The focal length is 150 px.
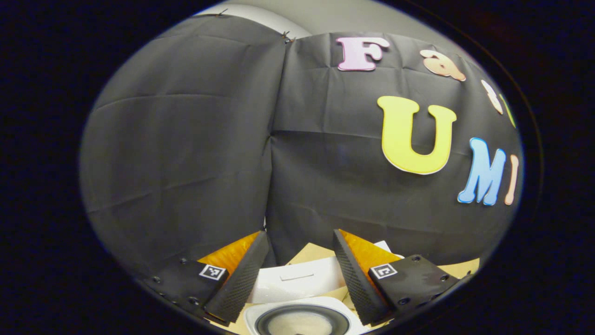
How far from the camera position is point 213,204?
562 mm

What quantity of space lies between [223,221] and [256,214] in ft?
0.642

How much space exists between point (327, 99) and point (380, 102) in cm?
25.0

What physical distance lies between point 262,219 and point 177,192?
501mm

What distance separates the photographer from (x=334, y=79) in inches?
23.31

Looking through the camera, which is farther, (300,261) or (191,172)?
(300,261)

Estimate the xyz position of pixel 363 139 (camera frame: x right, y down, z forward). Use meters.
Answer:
(0.274, -0.143, 0.565)

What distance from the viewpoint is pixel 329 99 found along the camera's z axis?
2.039 feet

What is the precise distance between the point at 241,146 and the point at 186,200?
0.367 metres

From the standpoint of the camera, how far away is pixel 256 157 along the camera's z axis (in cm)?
70.8

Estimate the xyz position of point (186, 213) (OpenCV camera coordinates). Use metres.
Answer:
(-0.469, 0.208, 0.463)

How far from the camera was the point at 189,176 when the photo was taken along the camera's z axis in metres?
0.472

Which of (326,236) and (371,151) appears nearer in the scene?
(371,151)

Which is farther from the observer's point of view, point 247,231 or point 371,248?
point 247,231

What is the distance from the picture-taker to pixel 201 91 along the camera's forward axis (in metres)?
0.428

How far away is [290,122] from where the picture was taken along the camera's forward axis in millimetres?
724

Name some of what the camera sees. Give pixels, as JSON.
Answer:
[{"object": "open rice cooker", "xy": [297, 298]}]

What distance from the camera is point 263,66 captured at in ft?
2.012
